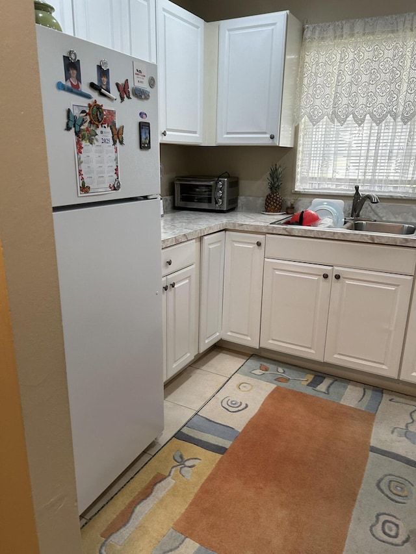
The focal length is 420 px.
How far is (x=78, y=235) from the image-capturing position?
1359 millimetres

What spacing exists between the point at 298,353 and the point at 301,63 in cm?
192

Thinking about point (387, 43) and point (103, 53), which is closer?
point (103, 53)

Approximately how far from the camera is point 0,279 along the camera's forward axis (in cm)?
72

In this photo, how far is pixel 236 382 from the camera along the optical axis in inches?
101

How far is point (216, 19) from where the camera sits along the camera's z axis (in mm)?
3100

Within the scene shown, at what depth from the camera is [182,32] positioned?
8.14 ft

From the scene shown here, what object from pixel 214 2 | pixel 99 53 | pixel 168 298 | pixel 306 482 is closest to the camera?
pixel 99 53

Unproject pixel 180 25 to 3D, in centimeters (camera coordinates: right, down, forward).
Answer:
(-16, -146, 245)

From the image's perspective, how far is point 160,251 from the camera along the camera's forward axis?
178 centimetres

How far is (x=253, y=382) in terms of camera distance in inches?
101

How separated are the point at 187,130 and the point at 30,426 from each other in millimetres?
2253

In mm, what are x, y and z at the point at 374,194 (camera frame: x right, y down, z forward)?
(1063, -528, 2707)

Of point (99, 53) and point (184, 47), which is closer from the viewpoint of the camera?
point (99, 53)

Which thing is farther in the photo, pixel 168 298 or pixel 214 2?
pixel 214 2

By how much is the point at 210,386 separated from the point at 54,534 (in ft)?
5.45

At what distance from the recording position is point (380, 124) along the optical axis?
2.70m

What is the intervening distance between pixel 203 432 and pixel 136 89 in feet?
5.17

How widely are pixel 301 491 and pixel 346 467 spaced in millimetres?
266

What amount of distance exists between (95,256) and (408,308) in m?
1.72

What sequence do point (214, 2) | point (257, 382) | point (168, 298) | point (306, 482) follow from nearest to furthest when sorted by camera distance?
point (306, 482)
point (168, 298)
point (257, 382)
point (214, 2)

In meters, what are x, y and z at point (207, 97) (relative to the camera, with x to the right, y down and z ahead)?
(-0.01, -1.21, 2.84)

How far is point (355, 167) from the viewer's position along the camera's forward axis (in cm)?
287
